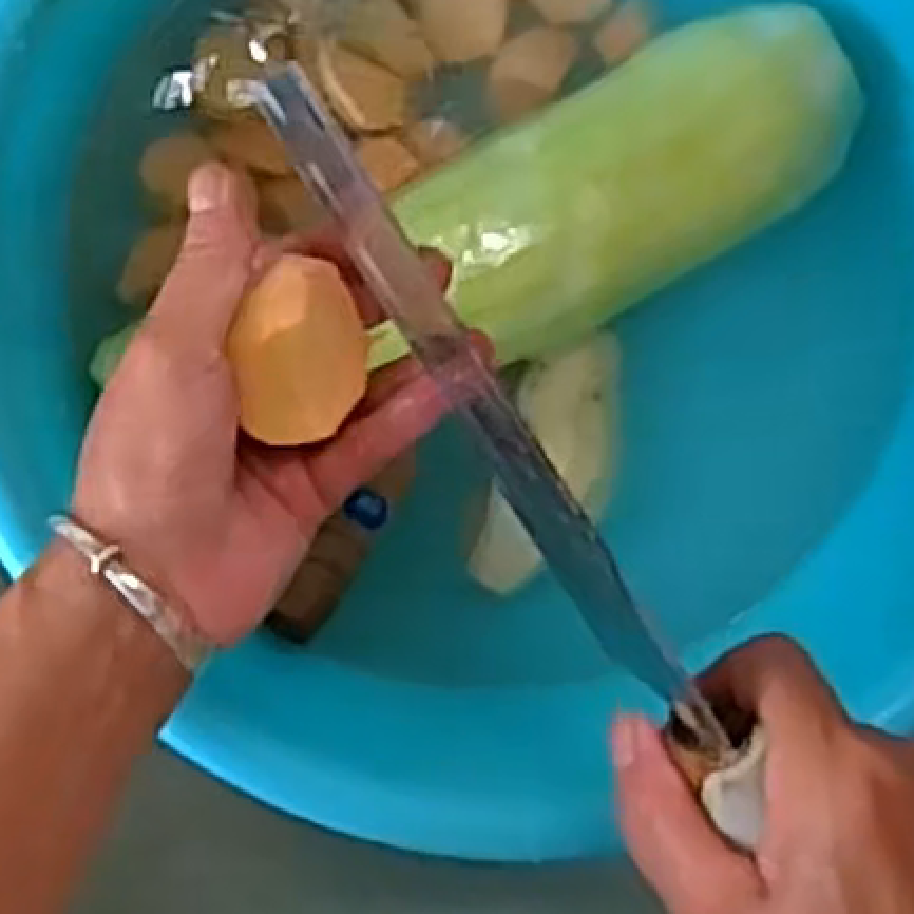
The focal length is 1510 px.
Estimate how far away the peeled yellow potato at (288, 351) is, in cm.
40.3
